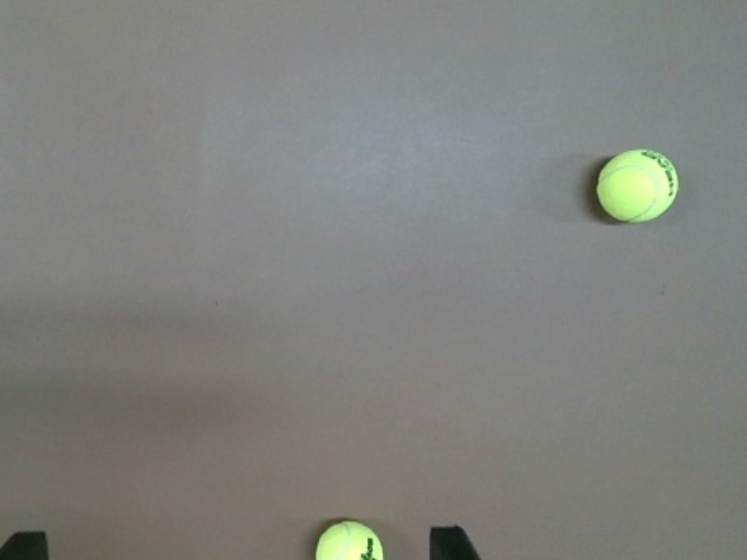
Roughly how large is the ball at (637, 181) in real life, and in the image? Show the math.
Physical size ≈ 6.5 cm
Endpoints: (637, 149), (637, 221)
Size in the image = 221 - 149 = 72 px
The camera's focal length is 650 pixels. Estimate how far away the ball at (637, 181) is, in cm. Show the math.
Depth = focal length · physical size / size in the image = 650 · 6.5 / 72 = 58.7 cm
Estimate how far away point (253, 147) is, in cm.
62.3
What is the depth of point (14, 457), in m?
0.67
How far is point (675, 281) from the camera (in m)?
0.64
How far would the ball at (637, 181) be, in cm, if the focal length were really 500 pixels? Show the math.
Depth = focal length · physical size / size in the image = 500 · 6.5 / 72 = 45.1 cm
